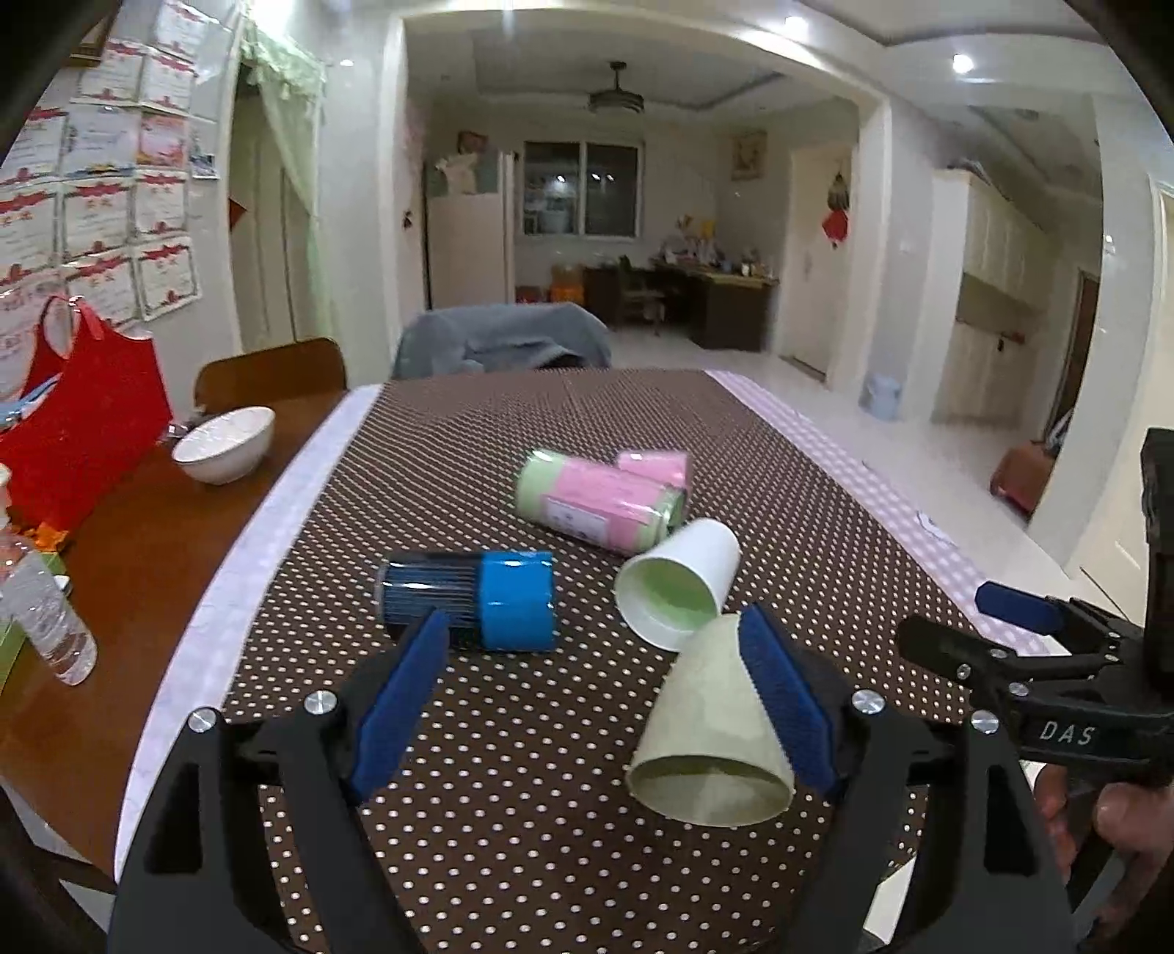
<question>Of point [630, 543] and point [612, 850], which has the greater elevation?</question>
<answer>Point [630, 543] is higher.</answer>
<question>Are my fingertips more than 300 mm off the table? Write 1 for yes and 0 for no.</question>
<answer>0</answer>
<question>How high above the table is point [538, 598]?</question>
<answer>It's 54 mm up.</answer>
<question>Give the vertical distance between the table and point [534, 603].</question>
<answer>Its height is 52 mm.</answer>
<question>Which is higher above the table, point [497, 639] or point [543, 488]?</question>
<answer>It's point [543, 488].</answer>
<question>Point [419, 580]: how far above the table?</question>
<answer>It's 60 mm up.</answer>
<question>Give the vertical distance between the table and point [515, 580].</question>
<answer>Its height is 59 mm.</answer>
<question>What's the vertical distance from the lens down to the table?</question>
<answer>The camera is at 243 mm.</answer>
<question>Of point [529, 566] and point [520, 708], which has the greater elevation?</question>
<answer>Point [529, 566] is higher.</answer>
